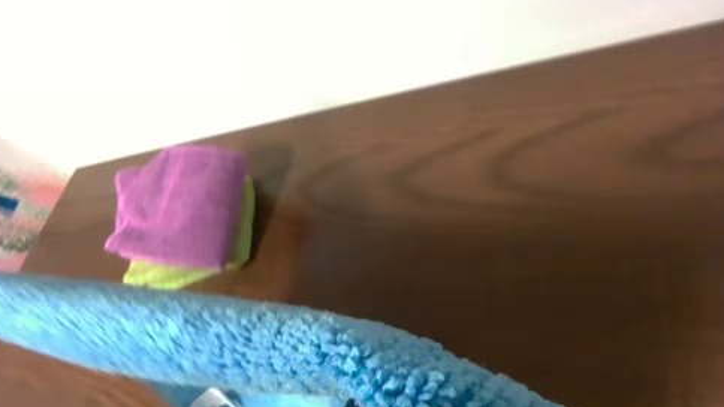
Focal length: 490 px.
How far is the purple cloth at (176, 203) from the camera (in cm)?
49.8
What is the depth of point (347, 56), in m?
0.484
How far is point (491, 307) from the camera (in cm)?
32.8
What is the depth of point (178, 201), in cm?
48.3
